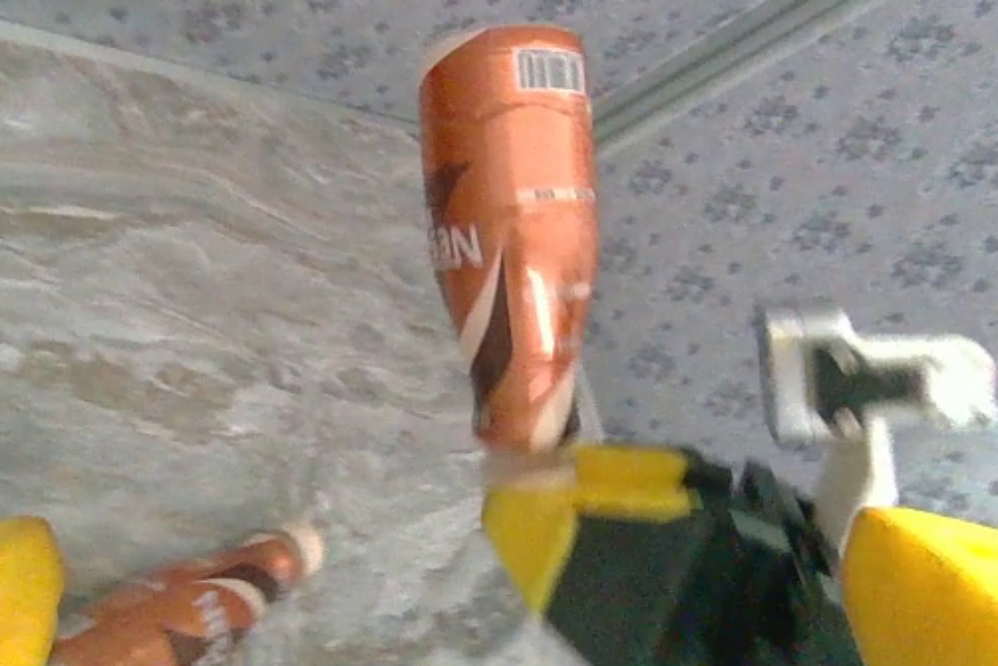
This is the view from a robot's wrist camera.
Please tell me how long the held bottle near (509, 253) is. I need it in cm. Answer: 13.4
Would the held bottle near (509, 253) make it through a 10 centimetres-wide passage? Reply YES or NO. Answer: YES
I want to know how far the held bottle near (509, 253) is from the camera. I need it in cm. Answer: 24.0
